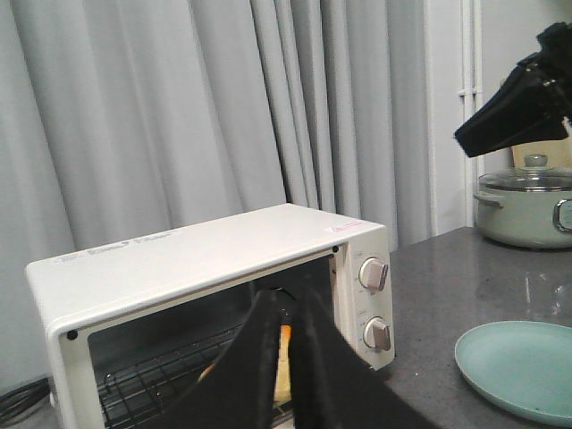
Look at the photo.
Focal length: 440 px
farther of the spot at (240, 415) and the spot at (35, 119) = The spot at (35, 119).
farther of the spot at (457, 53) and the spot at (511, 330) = The spot at (457, 53).
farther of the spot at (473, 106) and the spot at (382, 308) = The spot at (473, 106).
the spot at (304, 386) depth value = 8 centimetres.
